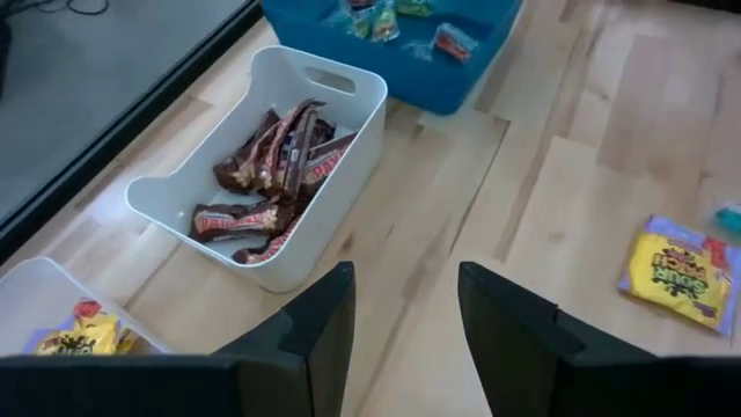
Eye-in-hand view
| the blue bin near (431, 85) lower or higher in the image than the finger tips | Higher |
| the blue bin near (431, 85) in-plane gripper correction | Right: 0.05 m; up: 0.05 m |
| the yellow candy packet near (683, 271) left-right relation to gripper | Right |
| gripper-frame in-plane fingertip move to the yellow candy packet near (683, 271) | Right: 0.23 m; down: 0.09 m |
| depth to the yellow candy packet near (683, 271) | 0.29 m |
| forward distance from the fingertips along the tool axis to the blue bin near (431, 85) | 0.29 m |
